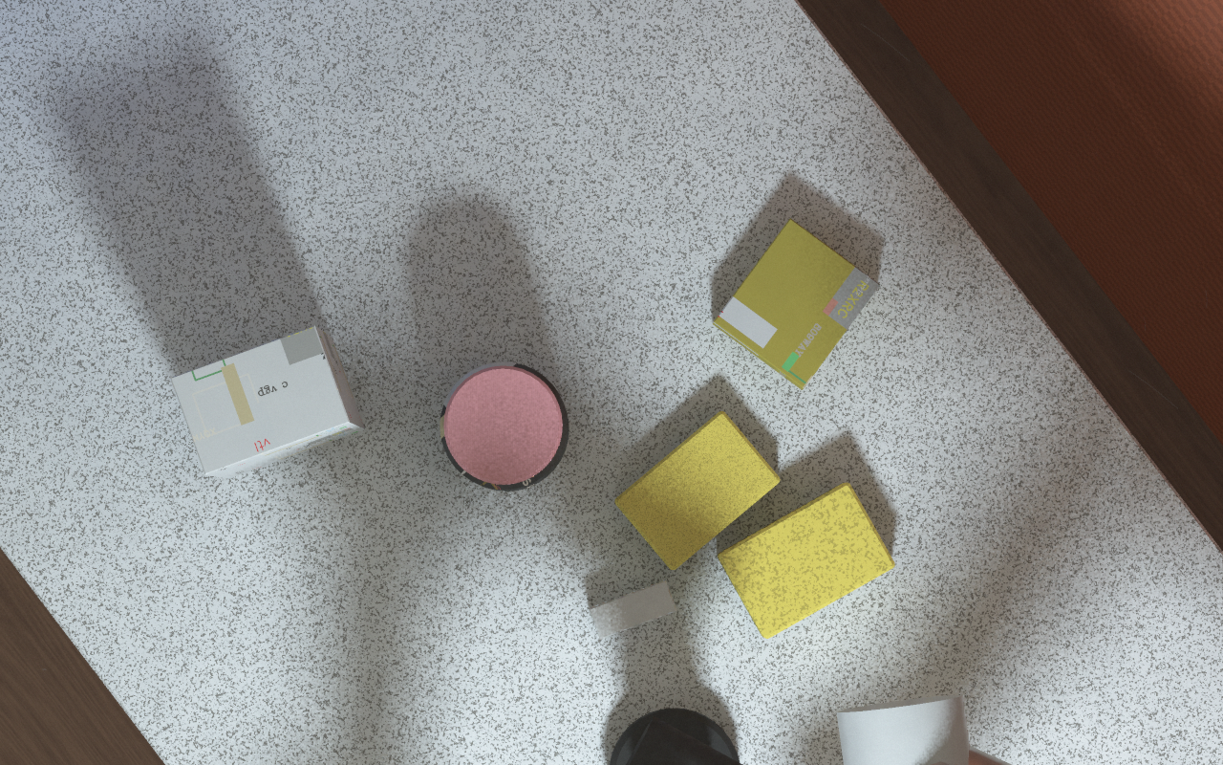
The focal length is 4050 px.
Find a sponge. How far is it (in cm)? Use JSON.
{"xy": [697, 491], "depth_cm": 265.8}
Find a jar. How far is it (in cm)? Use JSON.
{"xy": [504, 426], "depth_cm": 258.0}
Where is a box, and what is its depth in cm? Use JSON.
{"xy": [268, 403], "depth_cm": 253.0}
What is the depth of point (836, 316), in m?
2.661
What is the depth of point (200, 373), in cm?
253.0
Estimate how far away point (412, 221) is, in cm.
269.4
